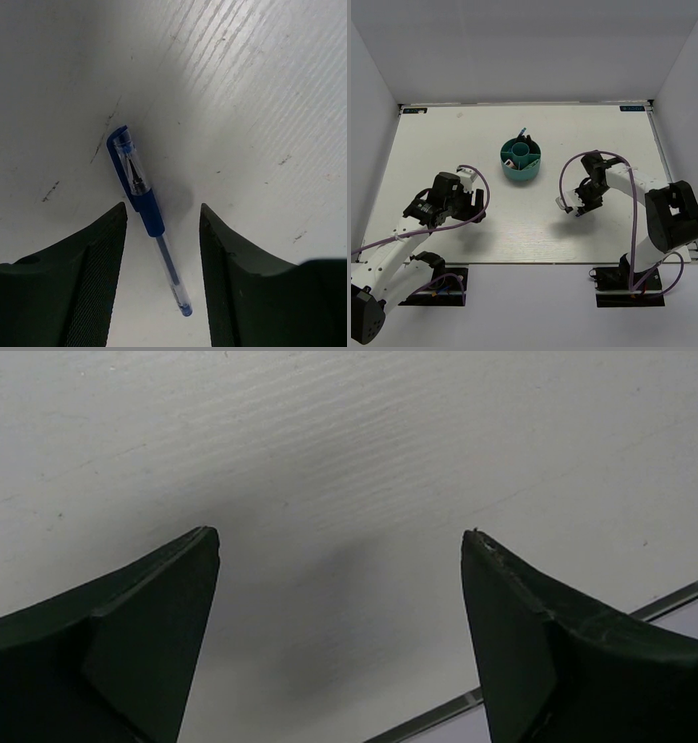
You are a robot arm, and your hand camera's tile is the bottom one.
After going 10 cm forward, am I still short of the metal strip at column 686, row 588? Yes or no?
no
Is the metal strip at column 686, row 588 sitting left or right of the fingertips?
right
